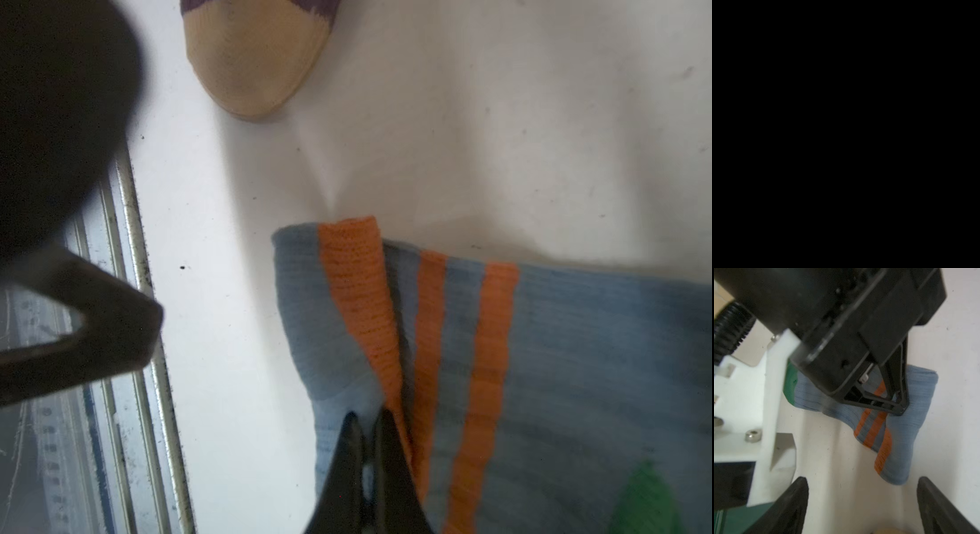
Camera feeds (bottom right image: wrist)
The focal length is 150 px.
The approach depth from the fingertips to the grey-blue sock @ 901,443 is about 42 millimeters.
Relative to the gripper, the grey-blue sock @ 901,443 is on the right.
